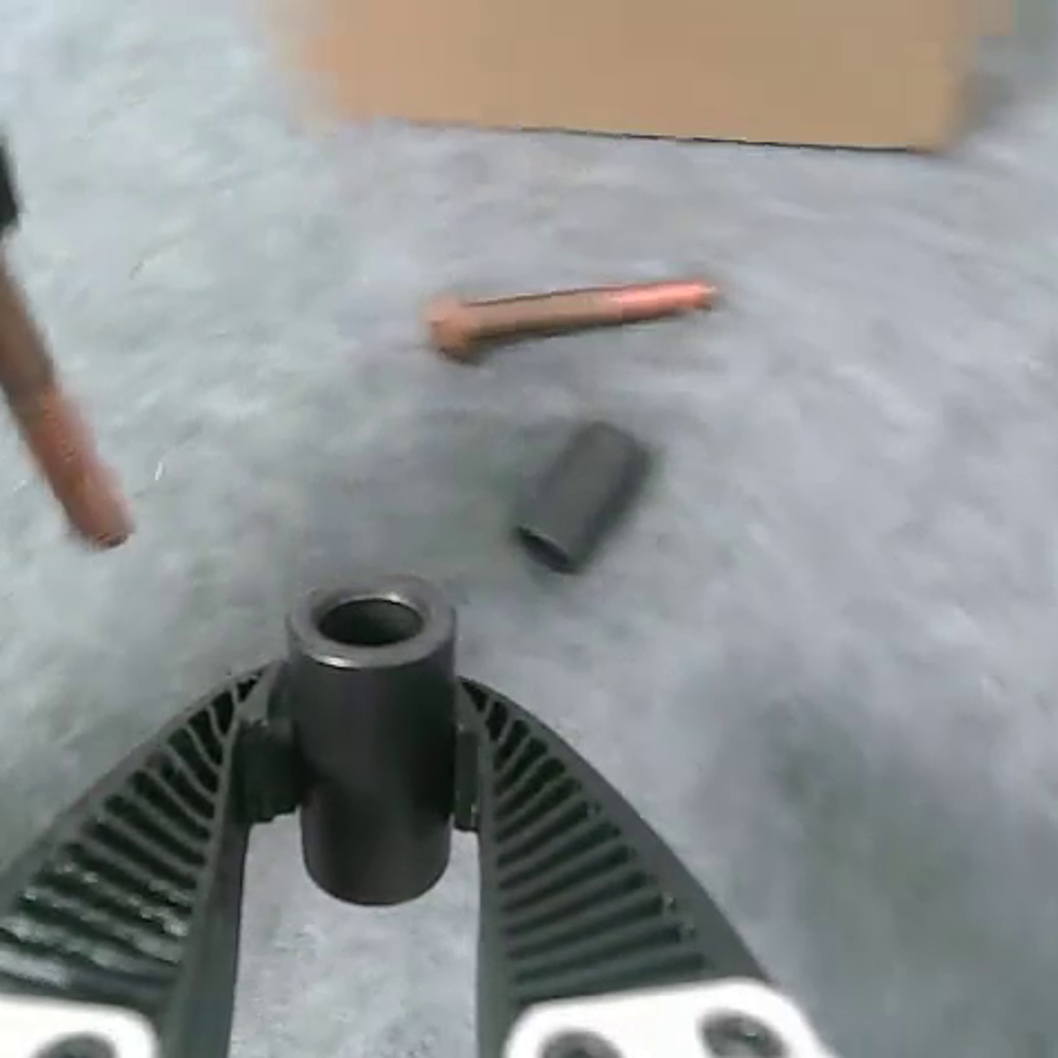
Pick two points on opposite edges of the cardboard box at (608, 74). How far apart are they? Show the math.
True span ≈ 18.4 cm
Edges: (312, 74), (967, 74)
Span in the image = 967 - 312 = 655 px
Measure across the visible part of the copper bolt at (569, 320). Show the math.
True span ≈ 6.7 cm
Edges: (430, 332), (683, 312)
Span in the image = √((683 - 430)² + (332 - 312)²) = 254 px
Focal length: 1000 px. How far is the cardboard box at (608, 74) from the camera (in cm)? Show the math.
Distance = focal length × true span / span in the image = 1000 × 18.4 / 655 = 28.1 cm
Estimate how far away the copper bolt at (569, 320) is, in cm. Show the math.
Distance = focal length × true span / span in the image = 1000 × 6.7 / 254 = 26.4 cm
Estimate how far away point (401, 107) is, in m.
0.314
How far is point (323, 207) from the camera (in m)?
0.313
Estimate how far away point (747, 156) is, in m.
0.288
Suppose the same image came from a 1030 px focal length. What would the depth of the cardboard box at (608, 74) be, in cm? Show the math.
Distance = focal length × true span / span in the image = 1030 × 18.4 / 655 = 28.9 cm
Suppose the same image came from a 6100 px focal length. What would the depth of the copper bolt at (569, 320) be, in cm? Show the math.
Distance = focal length × true span / span in the image = 6100 × 6.7 / 254 = 160.9 cm
